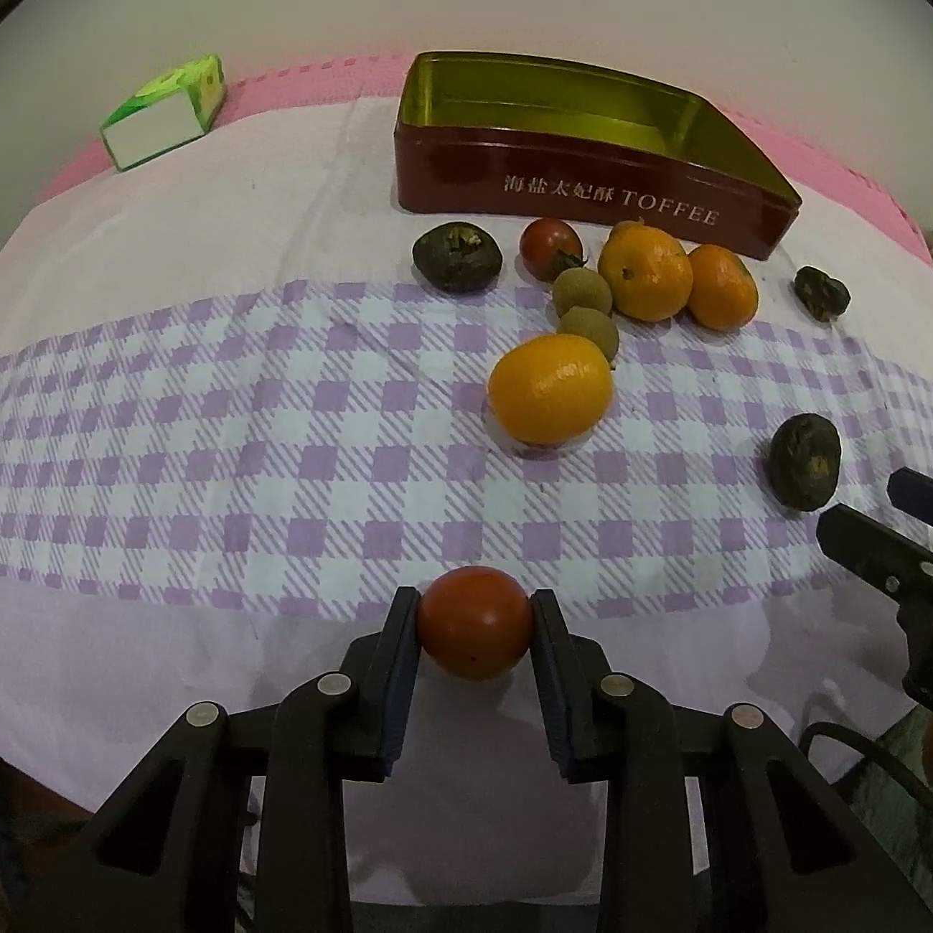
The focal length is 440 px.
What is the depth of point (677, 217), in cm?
18.1
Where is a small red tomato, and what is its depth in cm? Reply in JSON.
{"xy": [475, 621], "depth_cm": 9.9}
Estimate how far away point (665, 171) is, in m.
0.155
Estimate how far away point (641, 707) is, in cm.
6.8
